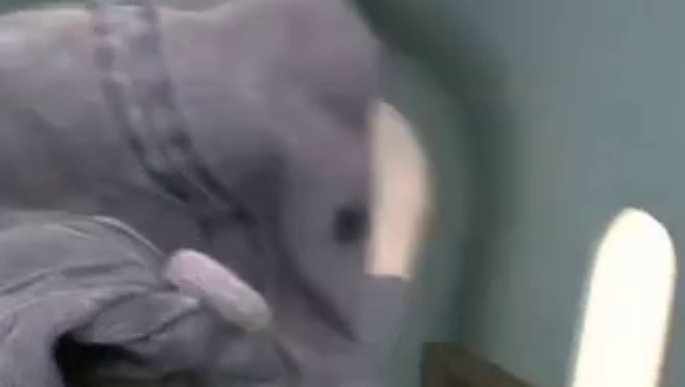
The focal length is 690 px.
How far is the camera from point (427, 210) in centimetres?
20.0

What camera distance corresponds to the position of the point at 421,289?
0.650 ft

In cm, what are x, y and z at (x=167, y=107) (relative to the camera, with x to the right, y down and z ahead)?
(-3.2, -1.5, 12.3)

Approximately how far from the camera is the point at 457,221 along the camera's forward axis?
0.198 meters

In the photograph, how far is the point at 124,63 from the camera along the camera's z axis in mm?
123

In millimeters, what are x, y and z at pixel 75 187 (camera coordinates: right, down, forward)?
(-50, -1, 124)

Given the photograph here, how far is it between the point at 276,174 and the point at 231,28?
0.091ft

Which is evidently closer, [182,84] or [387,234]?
[182,84]

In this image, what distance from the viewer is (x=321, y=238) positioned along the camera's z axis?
0.135 meters

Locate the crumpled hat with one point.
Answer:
[39,270]

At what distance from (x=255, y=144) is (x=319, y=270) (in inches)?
1.10

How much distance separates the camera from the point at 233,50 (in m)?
0.127

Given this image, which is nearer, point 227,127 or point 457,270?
point 227,127

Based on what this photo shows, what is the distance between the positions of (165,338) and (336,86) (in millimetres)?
58

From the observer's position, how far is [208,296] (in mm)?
109

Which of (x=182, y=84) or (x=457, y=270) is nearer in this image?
(x=182, y=84)

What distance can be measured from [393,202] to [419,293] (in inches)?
1.05

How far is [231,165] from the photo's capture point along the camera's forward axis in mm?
127
